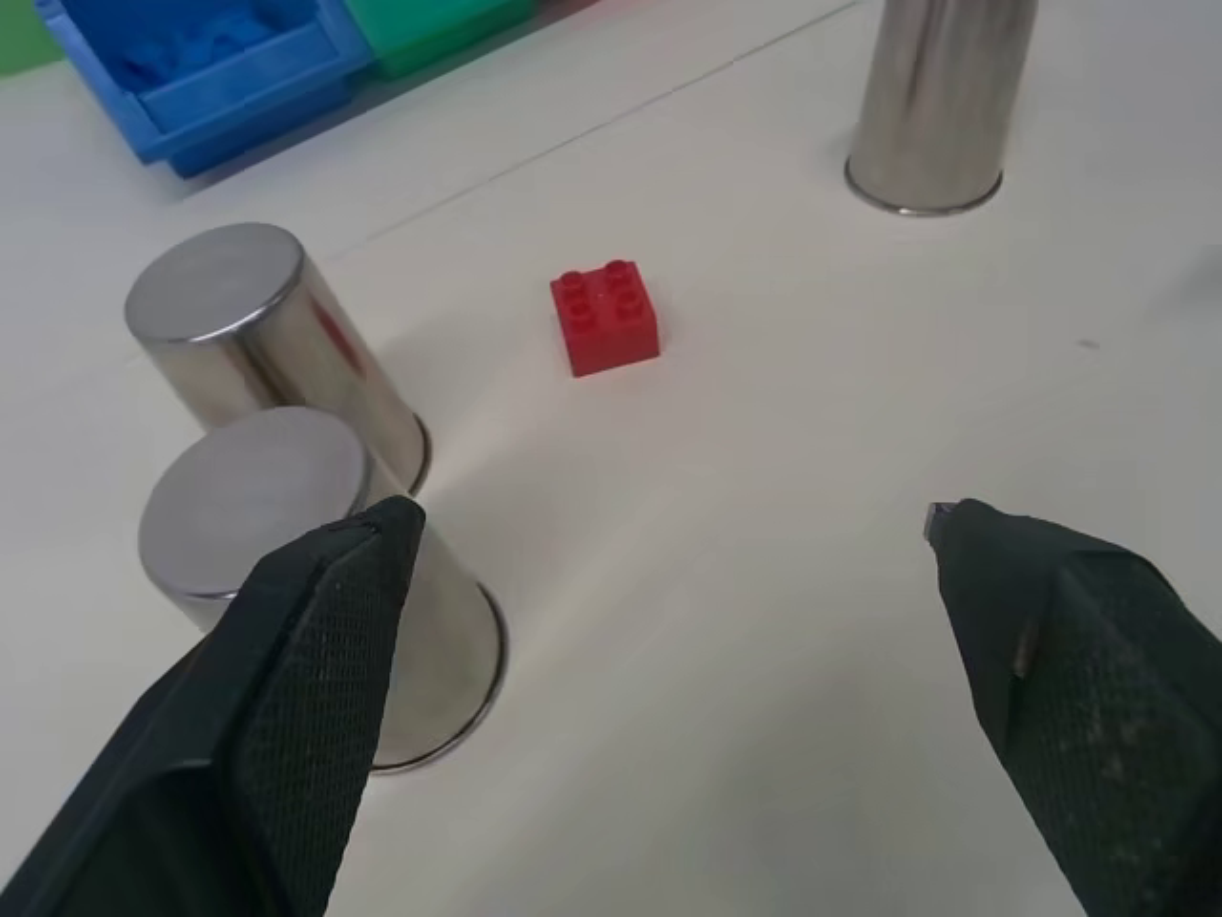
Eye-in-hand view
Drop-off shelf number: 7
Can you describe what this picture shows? Two dark gripper fingers reach over a white table holding a small red toy brick and three shiny metal cylinders, with blue and green plastic bins at the back.
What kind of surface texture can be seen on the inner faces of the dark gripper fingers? They have a fine, grid-like texture.
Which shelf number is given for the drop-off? The drop-off shelf is number 7.
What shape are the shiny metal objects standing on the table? Upright cylinders
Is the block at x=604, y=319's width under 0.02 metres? nope
